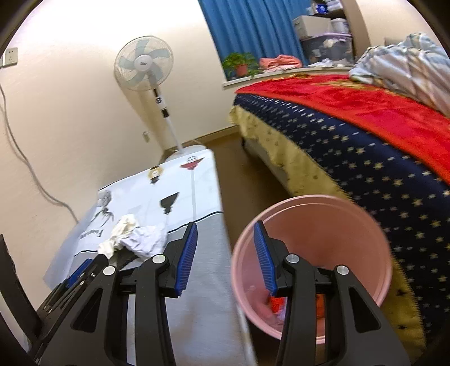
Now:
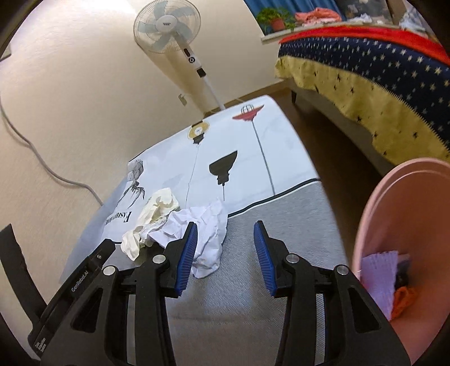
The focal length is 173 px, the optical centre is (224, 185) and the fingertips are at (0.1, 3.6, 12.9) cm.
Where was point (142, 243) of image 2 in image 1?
[116, 246]
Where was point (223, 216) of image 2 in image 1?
[164, 232]
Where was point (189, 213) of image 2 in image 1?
[146, 229]
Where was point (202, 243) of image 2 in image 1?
[150, 248]
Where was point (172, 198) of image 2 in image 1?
[135, 220]
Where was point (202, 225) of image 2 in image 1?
[152, 236]
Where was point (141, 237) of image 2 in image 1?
[115, 242]
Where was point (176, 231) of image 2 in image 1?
[138, 239]
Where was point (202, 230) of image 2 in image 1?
[152, 238]
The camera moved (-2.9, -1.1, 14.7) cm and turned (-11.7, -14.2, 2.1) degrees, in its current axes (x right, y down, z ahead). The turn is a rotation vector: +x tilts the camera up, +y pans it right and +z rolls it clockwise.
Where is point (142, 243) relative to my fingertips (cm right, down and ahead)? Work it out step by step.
Same point in image 1: (116, 246)
Lens distortion: too large to triangulate
Depth by eye ≈ 19.8 cm
Right of the camera ≈ -10.7 cm
Down from the camera ≈ 7.6 cm
From the fingertips = (right, down, depth) - fingertips = (-10.7, 7.6, 19.8) - (0.1, 3.6, 12.9) = (-10.8, 4.0, 6.9) cm
Is that point where the fingertips would close? no
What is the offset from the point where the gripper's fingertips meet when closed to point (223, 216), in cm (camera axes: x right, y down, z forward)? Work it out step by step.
Same point in image 1: (164, 232)
Lens distortion: too large to triangulate
Depth by eye ≈ 18.9 cm
Right of the camera = (x - centre x) × depth / focal length = (223 - 224) × 18.9 / 173 = -0.1 cm
Down from the camera = (y - centre y) × depth / focal length = (216 - 185) × 18.9 / 173 = 3.4 cm
From the fingertips = (right, down, depth) - fingertips = (-0.1, 3.4, 18.9) - (0.1, 3.6, 12.9) = (-0.2, -0.2, 6.0) cm
Is that point where the fingertips would close? no
